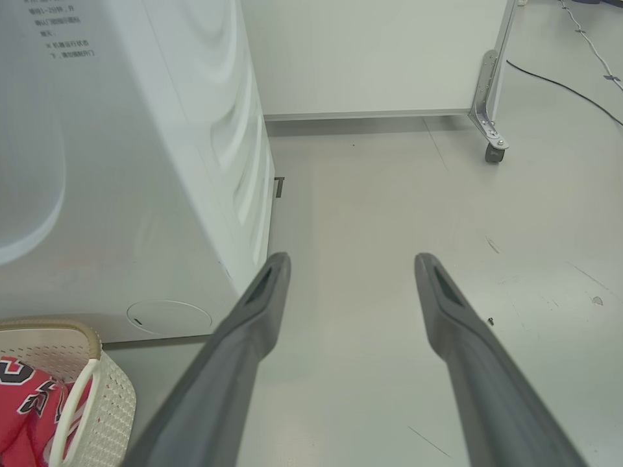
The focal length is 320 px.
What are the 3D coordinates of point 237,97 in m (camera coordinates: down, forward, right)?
(-0.224, 0.550, -0.123)

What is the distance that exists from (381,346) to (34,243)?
0.468 meters

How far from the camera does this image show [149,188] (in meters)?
0.307

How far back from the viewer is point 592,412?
39.4 cm

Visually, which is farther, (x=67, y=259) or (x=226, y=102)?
(x=226, y=102)

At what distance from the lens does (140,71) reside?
245 millimetres

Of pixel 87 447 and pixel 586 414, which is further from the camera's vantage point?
pixel 586 414

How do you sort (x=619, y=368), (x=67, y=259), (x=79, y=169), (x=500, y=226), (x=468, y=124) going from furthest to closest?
(x=468, y=124) → (x=500, y=226) → (x=619, y=368) → (x=67, y=259) → (x=79, y=169)

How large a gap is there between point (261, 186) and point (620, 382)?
2.341ft

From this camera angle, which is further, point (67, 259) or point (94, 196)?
point (67, 259)

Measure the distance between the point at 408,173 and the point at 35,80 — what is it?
2.453 ft

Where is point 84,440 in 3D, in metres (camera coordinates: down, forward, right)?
(0.214, 0.321, -0.236)

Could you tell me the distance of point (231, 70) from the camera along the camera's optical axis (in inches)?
20.47

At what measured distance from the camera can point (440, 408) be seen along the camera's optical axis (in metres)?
0.425

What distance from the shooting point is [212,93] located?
0.410 meters

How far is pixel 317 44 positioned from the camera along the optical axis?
0.796m

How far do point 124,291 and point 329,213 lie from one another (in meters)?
0.455

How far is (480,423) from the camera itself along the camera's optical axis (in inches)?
2.26

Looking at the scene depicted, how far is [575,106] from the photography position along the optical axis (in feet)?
3.464

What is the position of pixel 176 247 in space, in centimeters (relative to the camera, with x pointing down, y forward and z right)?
(1.5, 36.4, -15.0)

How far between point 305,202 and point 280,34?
1.295 feet

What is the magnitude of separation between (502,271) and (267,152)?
1.953 ft

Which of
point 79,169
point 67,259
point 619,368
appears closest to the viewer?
point 79,169
